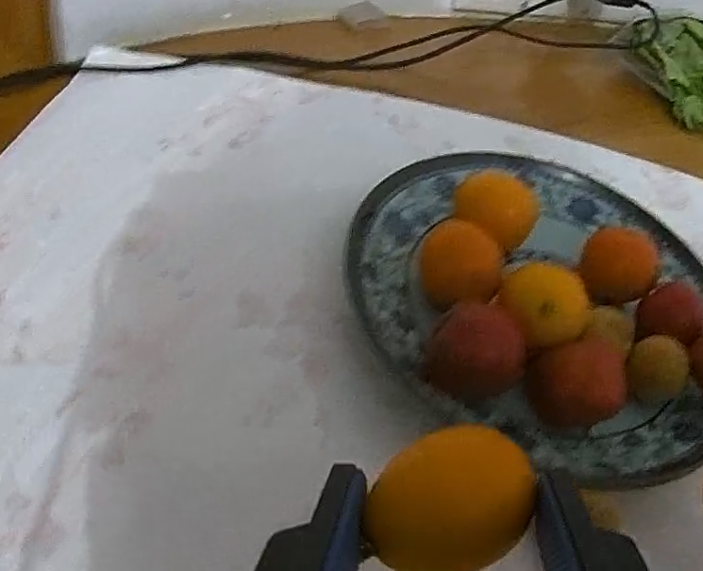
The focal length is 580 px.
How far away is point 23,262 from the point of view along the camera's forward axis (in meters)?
0.21

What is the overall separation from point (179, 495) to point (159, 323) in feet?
0.22

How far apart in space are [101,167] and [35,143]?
0.05m

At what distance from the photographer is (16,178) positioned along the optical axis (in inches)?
9.73

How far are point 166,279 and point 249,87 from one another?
0.16m

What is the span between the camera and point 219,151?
11.00 inches

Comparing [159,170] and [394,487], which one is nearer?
[394,487]

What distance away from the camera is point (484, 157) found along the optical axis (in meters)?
0.27

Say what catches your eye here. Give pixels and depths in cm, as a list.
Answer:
- orange [450, 501]: 10.5 cm

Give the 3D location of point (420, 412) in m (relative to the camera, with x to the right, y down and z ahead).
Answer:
(0.023, 0.043, 0.190)

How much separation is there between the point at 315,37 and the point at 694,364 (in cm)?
34.3

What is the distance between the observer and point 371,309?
0.655 ft

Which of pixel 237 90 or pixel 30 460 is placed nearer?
pixel 30 460

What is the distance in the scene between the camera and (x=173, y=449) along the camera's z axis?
16.9cm

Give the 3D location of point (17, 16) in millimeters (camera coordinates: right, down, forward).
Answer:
(-218, -171, 296)

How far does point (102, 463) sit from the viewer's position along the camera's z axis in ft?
0.53

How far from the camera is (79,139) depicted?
10.82 inches
